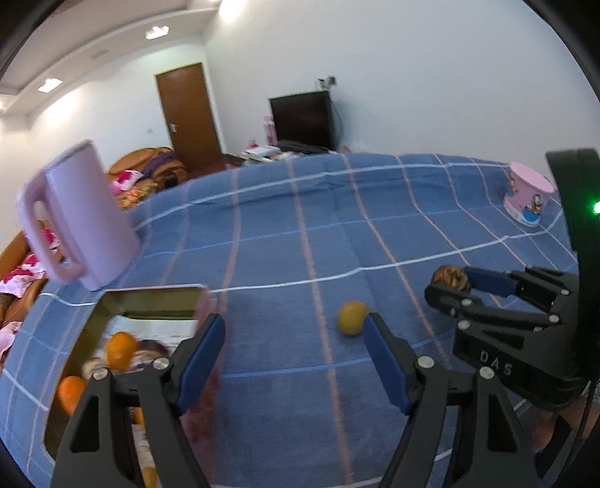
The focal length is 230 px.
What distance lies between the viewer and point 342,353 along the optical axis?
161mm

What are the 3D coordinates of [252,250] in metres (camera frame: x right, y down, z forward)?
(-0.049, -0.008, 0.278)

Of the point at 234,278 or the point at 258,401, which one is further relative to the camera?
the point at 234,278

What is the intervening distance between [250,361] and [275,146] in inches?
86.60

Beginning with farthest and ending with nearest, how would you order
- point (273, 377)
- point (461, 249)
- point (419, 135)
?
1. point (419, 135)
2. point (461, 249)
3. point (273, 377)

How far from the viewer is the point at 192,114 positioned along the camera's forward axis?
127.18 inches

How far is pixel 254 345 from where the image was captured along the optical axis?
177mm

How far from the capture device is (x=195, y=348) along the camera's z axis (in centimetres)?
8.1

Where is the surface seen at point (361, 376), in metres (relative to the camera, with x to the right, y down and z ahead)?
(0.049, 0.086, 0.143)

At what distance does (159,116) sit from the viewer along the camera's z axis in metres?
2.882

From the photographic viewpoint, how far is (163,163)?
8.925 ft

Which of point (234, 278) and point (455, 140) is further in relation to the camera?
point (455, 140)

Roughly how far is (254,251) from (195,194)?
162 mm

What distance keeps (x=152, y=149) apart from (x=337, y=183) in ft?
12.599

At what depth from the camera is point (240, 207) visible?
0.332m

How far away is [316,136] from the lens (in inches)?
59.66

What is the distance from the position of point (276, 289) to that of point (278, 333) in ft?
0.167

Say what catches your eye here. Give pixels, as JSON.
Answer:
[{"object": "pink cartoon cup", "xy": [527, 199]}, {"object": "pink kettle", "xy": [83, 222]}]
